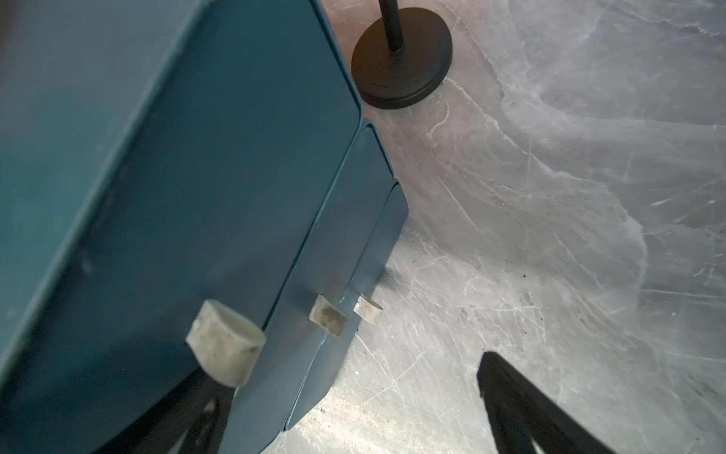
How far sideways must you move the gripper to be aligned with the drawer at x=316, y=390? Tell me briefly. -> For the drawer at x=316, y=390: 33 millimeters left.
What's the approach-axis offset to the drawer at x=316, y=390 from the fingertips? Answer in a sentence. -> It's 65 millimeters.
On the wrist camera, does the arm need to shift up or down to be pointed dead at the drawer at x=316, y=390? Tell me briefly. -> Looks like down.
